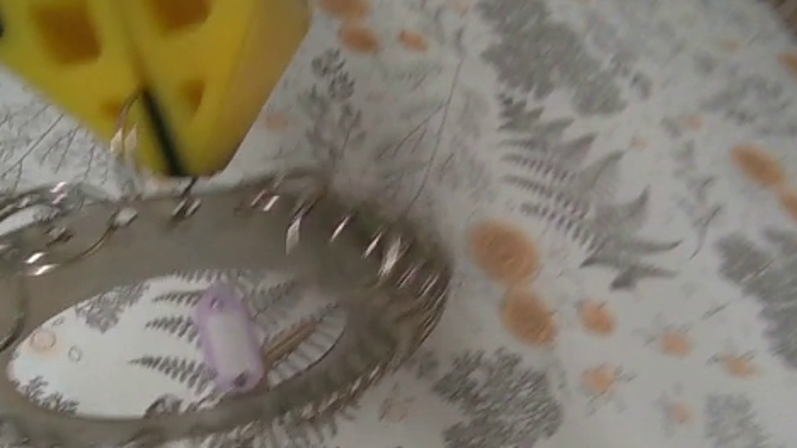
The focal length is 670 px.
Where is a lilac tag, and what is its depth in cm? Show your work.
Location: (225, 326)
Edge pixels: (201, 347), (257, 330)
Size in the image = √((257 − 201)² + (347 − 330)²) = 59 px
True size ≈ 2.4 cm
Distance = focal length × true size / size in the image = 670 × 2.4 / 59 = 27.3 cm
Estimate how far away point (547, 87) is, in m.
0.45
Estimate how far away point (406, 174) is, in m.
0.36
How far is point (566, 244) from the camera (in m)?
0.36
